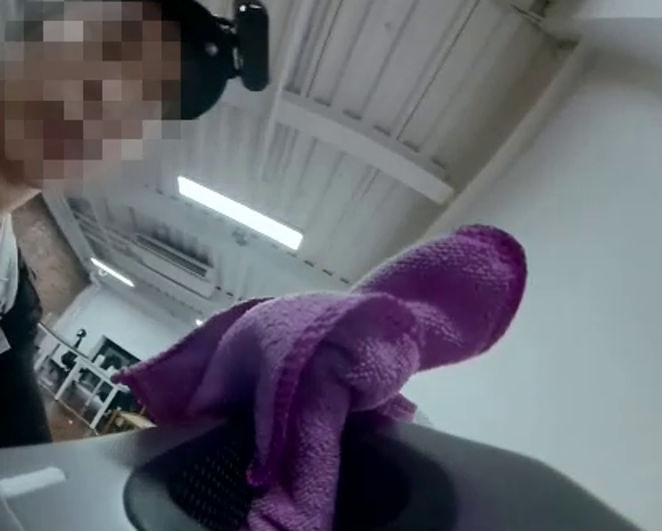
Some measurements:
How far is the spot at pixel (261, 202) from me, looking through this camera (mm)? 2369
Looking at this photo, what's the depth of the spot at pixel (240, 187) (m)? 2.302
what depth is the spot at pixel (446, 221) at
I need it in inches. 62.1
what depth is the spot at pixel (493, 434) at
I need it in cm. 68.3
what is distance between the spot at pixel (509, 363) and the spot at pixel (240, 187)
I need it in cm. 248.2
